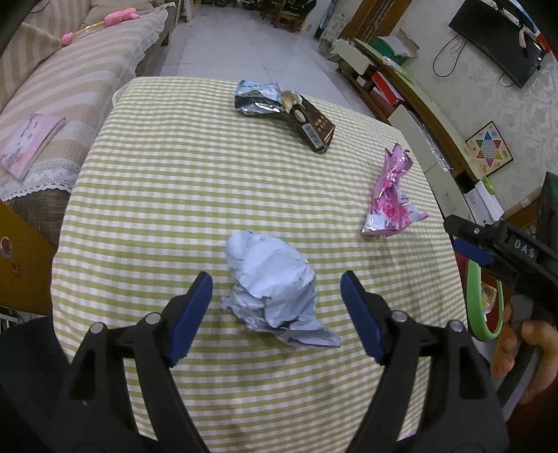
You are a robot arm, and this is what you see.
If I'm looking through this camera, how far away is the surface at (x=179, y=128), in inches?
Somewhere near 8.2 inches.
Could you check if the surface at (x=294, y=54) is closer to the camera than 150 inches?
Yes
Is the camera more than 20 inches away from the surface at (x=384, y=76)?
Yes
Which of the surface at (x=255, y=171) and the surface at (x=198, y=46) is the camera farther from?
The surface at (x=198, y=46).
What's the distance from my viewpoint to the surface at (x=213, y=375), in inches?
It's 4.8 inches away.
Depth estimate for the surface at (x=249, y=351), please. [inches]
Looks like 5.5 inches.
